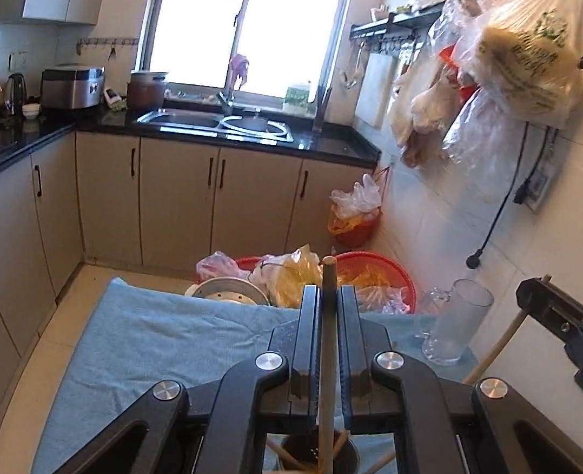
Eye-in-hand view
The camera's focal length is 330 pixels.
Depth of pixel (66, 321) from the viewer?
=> 123.0cm
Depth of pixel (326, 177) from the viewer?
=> 146.6cm
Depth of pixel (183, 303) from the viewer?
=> 57.2cm
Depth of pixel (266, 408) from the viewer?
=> 7.1cm
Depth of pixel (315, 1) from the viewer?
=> 159.8cm
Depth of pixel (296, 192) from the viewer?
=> 149.3cm
